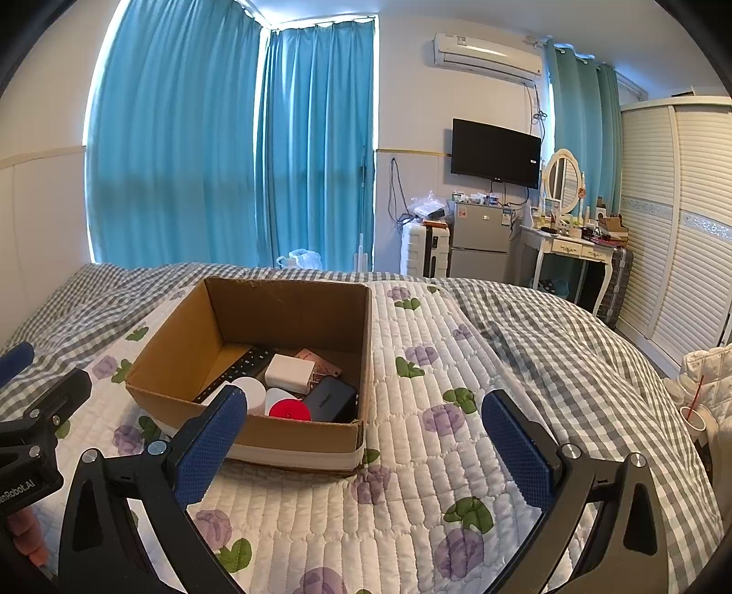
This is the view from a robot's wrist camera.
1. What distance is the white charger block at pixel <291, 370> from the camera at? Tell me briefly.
Maybe 29.8 cm.
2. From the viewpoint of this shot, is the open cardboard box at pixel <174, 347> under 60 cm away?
yes
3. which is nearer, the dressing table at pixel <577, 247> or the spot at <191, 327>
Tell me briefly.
The spot at <191, 327> is closest.
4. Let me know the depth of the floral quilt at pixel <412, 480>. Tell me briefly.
The camera is 20.4 cm from the floral quilt at pixel <412, 480>.
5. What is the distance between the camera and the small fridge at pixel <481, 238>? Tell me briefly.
The depth is 161.5 cm.
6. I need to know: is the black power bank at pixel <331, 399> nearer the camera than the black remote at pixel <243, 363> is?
yes
